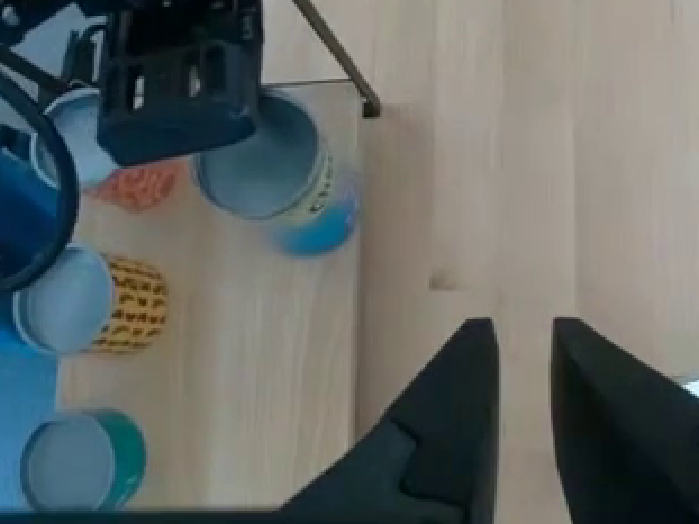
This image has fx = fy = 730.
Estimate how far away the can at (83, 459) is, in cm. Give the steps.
True span ≈ 7.1 cm
Opposite edges: (21, 459), (144, 459)
Apparent span = 144 - 21 = 123 px
Distance = focal length × true span / apparent span = 730 × 7.1 / 123 = 42.1 cm
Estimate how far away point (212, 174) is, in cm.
36.5
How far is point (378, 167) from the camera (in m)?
0.501
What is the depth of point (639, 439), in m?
0.068
